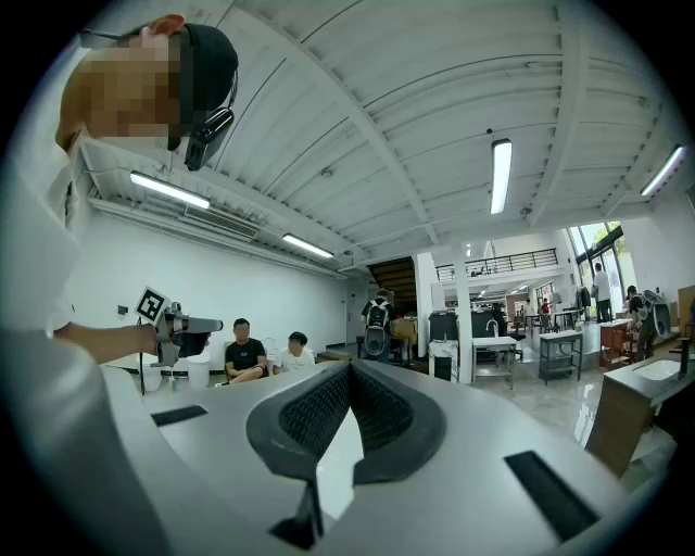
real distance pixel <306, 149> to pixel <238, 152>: 781 millimeters
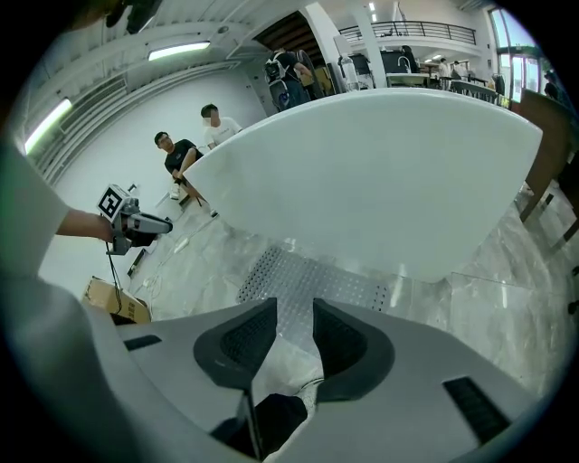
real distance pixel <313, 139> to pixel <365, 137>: 98 millimeters
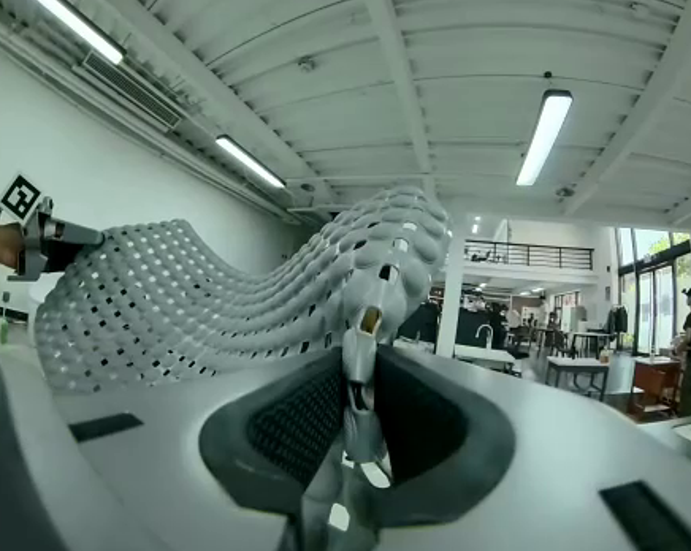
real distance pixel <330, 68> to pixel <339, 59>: 130 millimeters
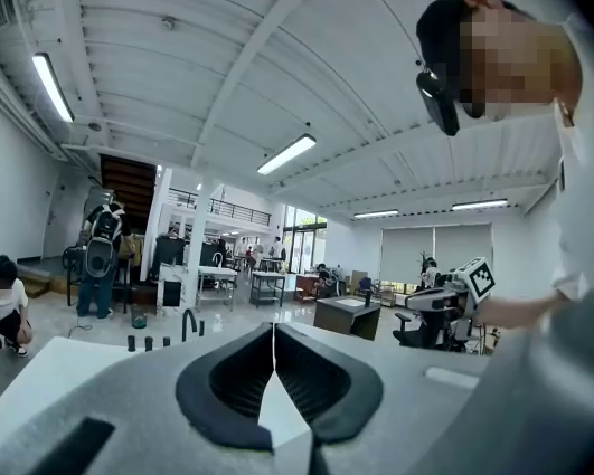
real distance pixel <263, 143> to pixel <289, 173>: 1050 millimeters
